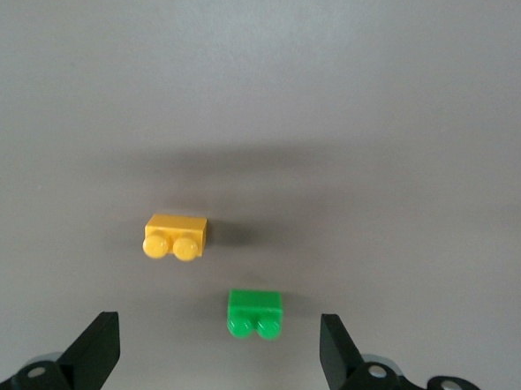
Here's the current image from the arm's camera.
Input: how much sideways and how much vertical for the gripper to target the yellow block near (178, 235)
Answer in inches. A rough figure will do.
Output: 2 inches to the left, then 0 inches up.
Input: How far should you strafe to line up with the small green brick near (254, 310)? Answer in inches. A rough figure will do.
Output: 1 inch to the right.
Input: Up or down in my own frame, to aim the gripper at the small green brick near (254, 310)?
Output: It's down in the gripper's frame.
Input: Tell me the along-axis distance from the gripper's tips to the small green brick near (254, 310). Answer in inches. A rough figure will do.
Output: 9 inches.
